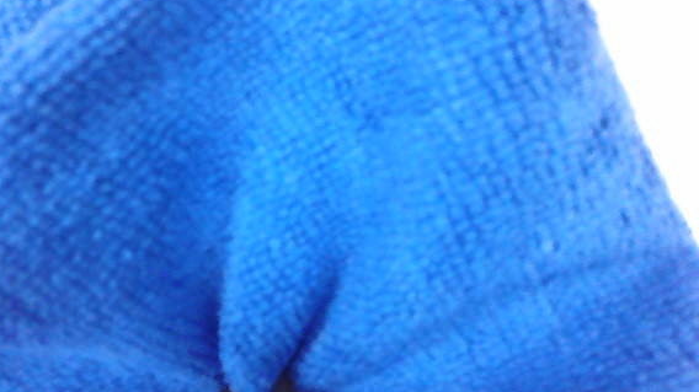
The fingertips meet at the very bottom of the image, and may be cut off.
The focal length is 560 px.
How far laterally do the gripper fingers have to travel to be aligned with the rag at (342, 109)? right 1.3 cm
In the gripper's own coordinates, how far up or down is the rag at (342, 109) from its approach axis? up 4.5 cm
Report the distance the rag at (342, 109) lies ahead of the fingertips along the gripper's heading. 1.1 cm
